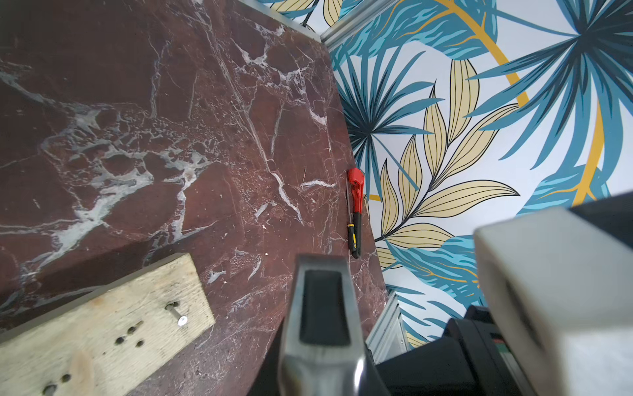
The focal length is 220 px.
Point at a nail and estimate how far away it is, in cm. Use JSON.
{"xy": [170, 308], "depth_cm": 21.2}
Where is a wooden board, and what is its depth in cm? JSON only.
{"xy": [67, 343], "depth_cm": 16.2}
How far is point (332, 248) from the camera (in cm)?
49.0
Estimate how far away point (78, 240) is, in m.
0.201
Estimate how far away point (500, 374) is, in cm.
9.0
